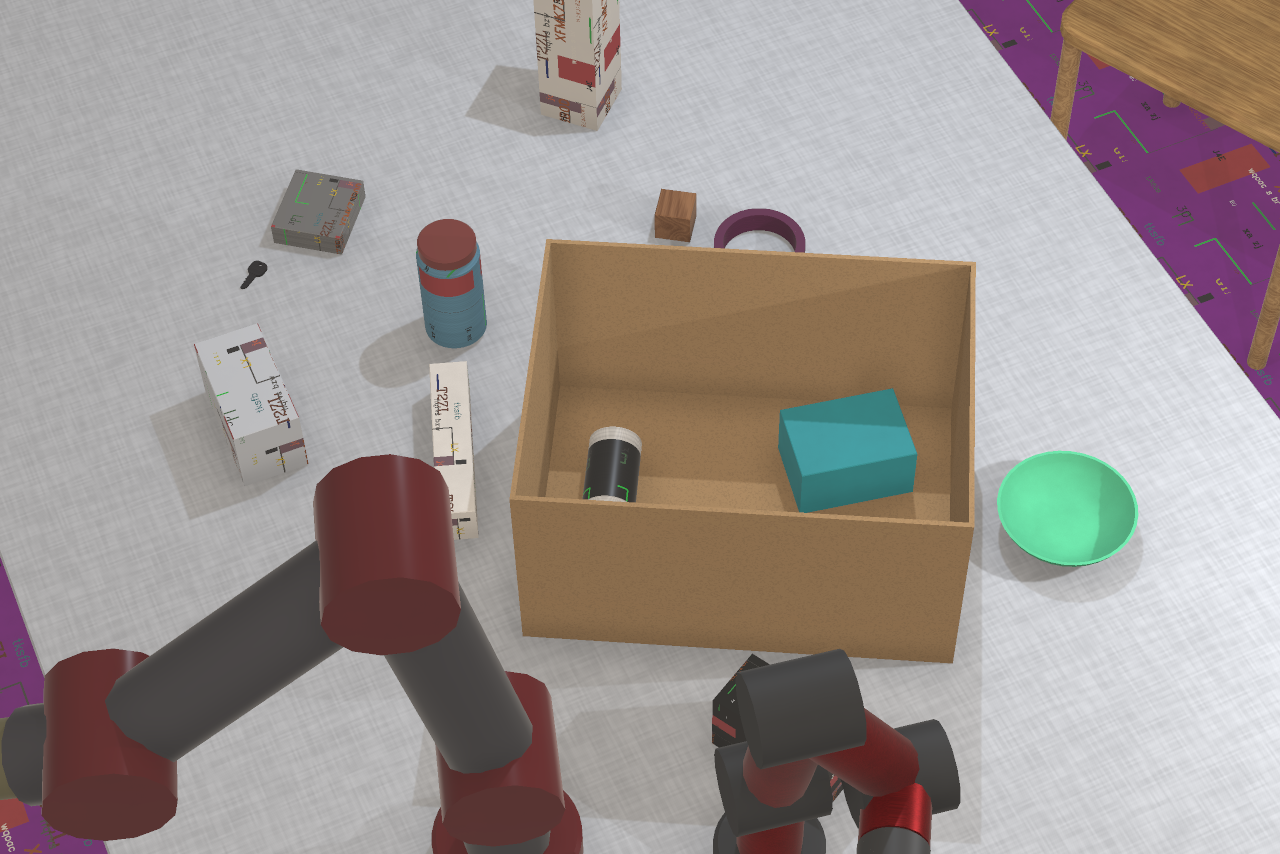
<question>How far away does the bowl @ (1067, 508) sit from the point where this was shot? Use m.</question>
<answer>Its depth is about 2.44 meters.</answer>
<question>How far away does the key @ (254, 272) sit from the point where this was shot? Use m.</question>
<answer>Its depth is about 2.64 meters.</answer>
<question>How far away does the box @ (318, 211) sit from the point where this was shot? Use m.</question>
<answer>Its depth is about 2.65 meters.</answer>
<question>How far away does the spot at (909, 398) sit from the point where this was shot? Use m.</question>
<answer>Its depth is about 2.51 meters.</answer>
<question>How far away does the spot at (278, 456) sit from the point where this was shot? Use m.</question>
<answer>Its depth is about 2.46 meters.</answer>
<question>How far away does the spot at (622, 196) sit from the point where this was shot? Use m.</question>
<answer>Its depth is about 2.70 meters.</answer>
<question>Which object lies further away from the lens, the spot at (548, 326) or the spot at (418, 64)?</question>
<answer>Probably the spot at (418, 64).</answer>
